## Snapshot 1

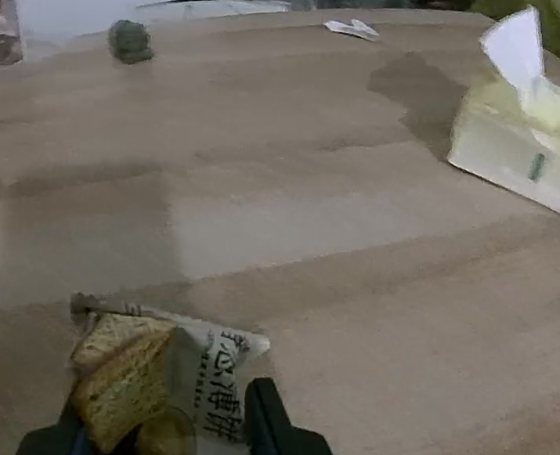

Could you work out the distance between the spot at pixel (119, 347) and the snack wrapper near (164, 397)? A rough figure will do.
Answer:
~14 mm
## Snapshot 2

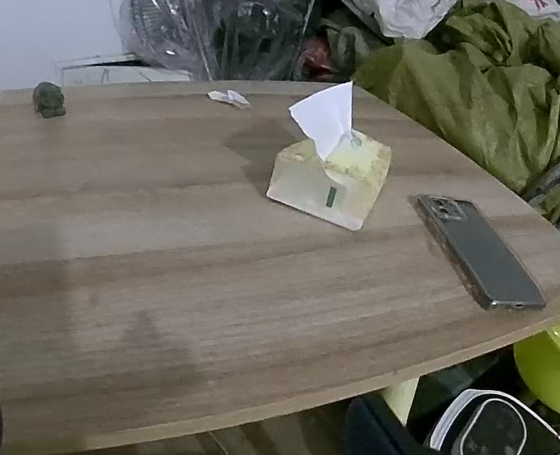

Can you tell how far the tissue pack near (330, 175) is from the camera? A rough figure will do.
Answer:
~427 mm
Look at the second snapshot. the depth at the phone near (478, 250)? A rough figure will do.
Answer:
~438 mm
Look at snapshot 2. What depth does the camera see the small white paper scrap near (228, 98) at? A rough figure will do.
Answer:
~692 mm
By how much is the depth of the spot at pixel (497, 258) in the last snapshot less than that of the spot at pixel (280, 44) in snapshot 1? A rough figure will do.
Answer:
68 mm
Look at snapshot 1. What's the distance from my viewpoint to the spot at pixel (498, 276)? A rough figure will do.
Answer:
~246 mm
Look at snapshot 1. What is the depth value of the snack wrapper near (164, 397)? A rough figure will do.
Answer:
~95 mm
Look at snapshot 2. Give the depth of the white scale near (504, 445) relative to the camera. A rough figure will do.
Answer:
~727 mm
